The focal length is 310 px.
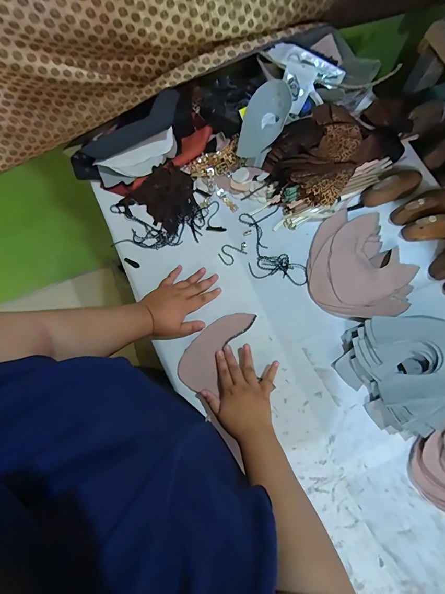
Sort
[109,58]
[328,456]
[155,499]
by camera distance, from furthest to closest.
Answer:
[109,58] > [328,456] > [155,499]

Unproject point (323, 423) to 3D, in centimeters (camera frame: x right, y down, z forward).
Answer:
(18.6, 23.2, 57.6)

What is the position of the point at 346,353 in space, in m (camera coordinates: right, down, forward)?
(0.233, 0.107, 0.590)

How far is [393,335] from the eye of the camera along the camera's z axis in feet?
1.840

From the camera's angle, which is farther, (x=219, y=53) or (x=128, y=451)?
(x=219, y=53)

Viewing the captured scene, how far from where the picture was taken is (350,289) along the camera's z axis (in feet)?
2.044

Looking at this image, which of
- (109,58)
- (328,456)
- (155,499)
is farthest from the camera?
(109,58)

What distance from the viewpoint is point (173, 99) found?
2.210 ft

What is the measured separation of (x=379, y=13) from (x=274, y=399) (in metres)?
0.969

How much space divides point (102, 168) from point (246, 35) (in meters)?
0.417

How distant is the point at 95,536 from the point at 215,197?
620 millimetres

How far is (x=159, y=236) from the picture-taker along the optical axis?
66.7 centimetres

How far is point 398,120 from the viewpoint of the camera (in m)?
0.710

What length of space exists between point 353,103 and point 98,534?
0.854m

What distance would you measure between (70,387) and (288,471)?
362 mm

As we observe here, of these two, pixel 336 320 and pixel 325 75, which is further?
pixel 325 75

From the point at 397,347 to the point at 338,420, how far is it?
0.550ft

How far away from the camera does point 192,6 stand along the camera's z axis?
0.591m

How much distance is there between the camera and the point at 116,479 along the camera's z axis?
8.73 inches

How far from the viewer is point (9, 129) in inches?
28.32

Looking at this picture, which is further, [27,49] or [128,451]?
[27,49]

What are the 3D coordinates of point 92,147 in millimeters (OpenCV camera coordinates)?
(-274, -315, 659)

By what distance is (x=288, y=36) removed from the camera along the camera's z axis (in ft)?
2.292
